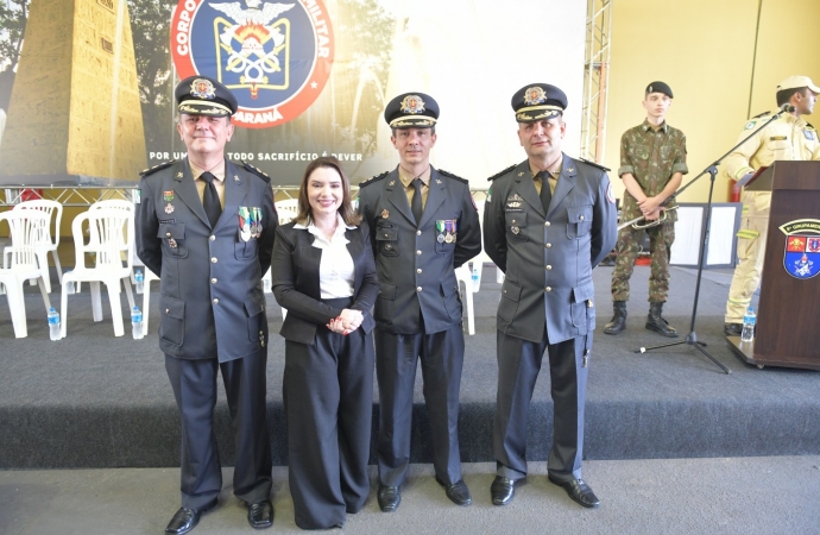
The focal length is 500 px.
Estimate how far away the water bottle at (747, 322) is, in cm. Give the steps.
Edges: (751, 306), (746, 342)
Actual size: about 22.6 cm
Size in pixels = sqrt((751 - 746)^2 + (342 - 306)^2) = 36 px
Depth = focal length * actual size / size in pixels = 500 * 22.6 / 36 = 313.9 cm
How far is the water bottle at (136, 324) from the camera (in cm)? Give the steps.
Edges: (136, 305), (137, 339)
Actual size: about 23.3 cm
Size in pixels = sqrt((137 - 136)^2 + (339 - 305)^2) = 34 px
Depth = focal length * actual size / size in pixels = 500 * 23.3 / 34 = 342.6 cm
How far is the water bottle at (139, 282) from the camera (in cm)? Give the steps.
Edges: (139, 268), (139, 293)
Actual size: about 22.5 cm
Size in pixels = 293 - 268 = 25 px
Depth = focal length * actual size / size in pixels = 500 * 22.5 / 25 = 450.0 cm
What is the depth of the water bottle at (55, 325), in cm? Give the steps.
Edges: (52, 306), (55, 340)
Actual size: about 23.0 cm
Size in pixels = sqrt((55 - 52)^2 + (340 - 306)^2) = 34 px
Depth = focal length * actual size / size in pixels = 500 * 23.0 / 34 = 338.2 cm
